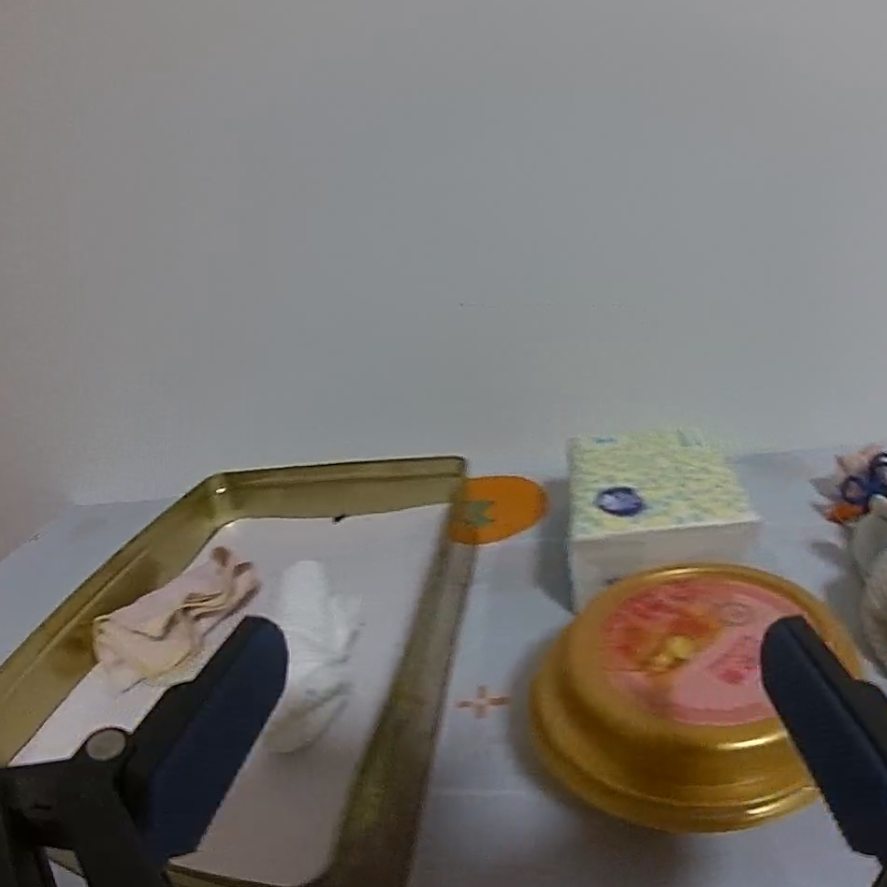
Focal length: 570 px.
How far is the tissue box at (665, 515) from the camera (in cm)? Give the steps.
Actual size ≈ 9.0 cm
Opposite edges: (568, 523), (753, 508)
Apparent size = √((753 − 568)² + (523 − 508)²) = 186 px
Depth = focal length × actual size ÷ apparent size = 570 × 9.0 ÷ 186 = 27.6 cm
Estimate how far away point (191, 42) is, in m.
0.312
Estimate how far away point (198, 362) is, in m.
0.423
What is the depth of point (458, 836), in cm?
16.6
